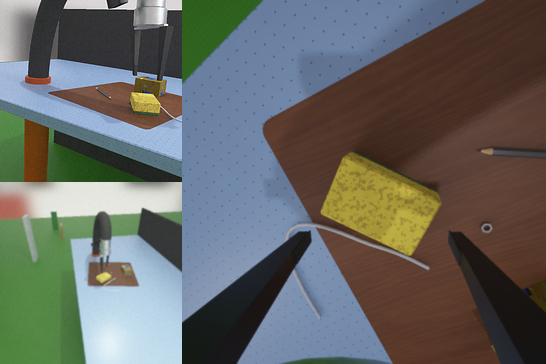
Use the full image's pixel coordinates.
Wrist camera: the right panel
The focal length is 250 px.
Going straight from the nut near 488,229 to the sponge near 380,203 covers 4.5in.
Depth-wise, of the spot at 387,350 and the nut near 488,229, the nearer is the nut near 488,229.
The camera's distance to the sponge near 380,203 comes out to 8.9in.
From the viewpoint of this photo, the spot at 458,0 is 7.9in away.
